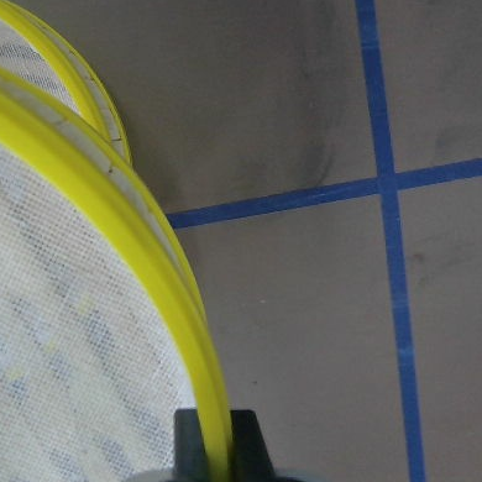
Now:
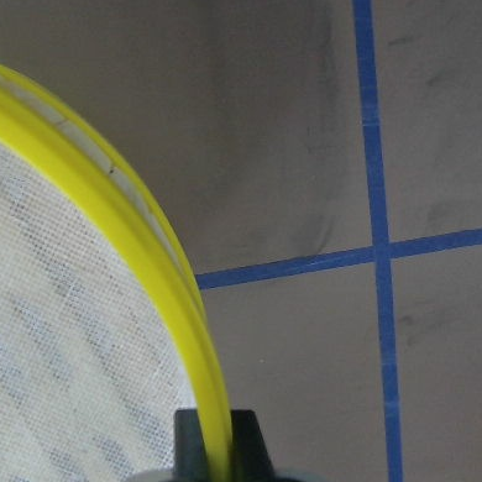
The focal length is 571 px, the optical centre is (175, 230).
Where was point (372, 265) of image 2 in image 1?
[378, 197]
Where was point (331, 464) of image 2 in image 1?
[343, 416]
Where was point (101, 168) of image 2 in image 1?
moved
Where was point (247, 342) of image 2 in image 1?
[248, 281]
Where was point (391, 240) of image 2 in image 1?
[397, 170]
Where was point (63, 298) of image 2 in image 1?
moved
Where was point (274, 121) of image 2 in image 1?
[269, 47]
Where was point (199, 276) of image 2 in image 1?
[197, 210]
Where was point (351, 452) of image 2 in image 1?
[364, 405]
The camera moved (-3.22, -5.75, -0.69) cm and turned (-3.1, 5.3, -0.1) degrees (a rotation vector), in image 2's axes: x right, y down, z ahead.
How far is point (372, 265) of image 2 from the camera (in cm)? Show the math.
In image 1: (378, 197)
Lens distortion: small
With the camera's turn undone = (378, 197) rotated by (3.1, -5.3, 0.1) degrees = (321, 168)
Shift in y = 168 - 265 = -97 px
Pixels from centre = 168 - 230 = -62 px
Depth = (focal length · move down - pixels from centre · move ahead) / shift = (571 · (-5.75) - (-62) · (-0.69)) / (-97) = (-3283.25 - 42.78) / (-97) = -3326.03 / (-97) = 34.3 cm
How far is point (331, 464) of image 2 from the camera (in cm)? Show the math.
In image 1: (343, 416)
Lens distortion: small
With the camera's turn undone = (343, 416) rotated by (3.1, -5.3, 0.1) degrees = (285, 379)
Shift in y = 379 - 464 = -85 px
Pixels from centre = 379 - 230 = 149 px
Depth = (focal length · move down - pixels from centre · move ahead) / shift = (571 · (-5.75) - 149 · (-0.69)) / (-85) = (-3283.25 - (-102.81)) / (-85) = -3180.44 / (-85) = 37.4 cm
